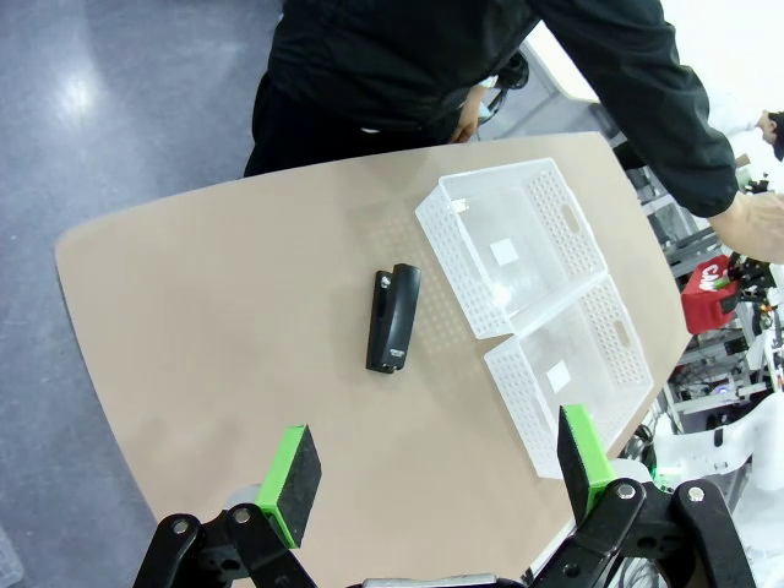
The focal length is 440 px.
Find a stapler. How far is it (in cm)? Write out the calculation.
Location: (392, 316)
Edges: (386, 373), (399, 264)
Size in the image = √((399 − 386)² + (373 − 264)²) = 110 px
Real size ≈ 11.8 cm
Depth = focal length × real size / size in the image = 440 × 11.8 / 110 = 47.2 cm
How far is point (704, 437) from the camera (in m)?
0.833
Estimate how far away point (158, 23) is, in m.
1.434
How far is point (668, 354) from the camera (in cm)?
88.0
